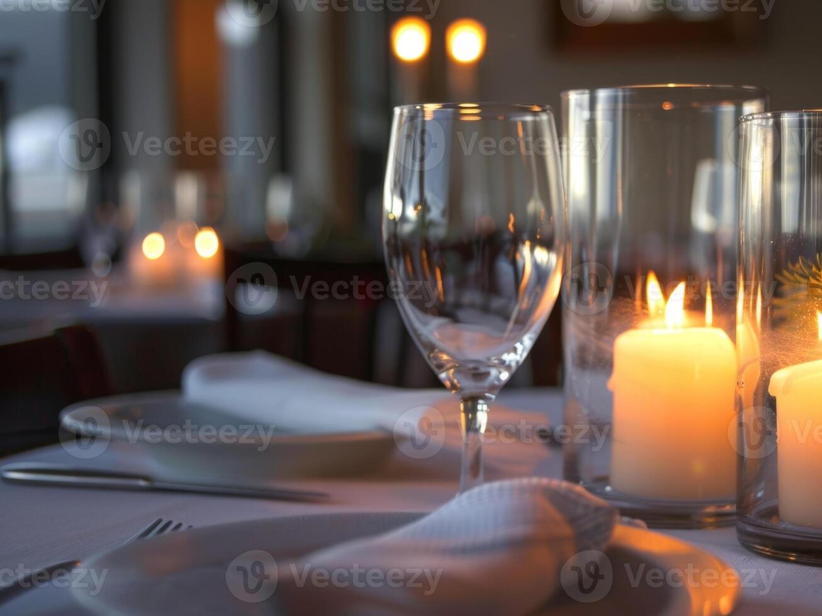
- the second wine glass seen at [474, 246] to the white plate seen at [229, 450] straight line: 219mm
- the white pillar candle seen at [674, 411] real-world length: 109mm
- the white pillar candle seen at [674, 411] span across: 64mm
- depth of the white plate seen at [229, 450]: 950mm
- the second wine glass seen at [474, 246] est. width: 89mm
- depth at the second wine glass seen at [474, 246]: 831mm
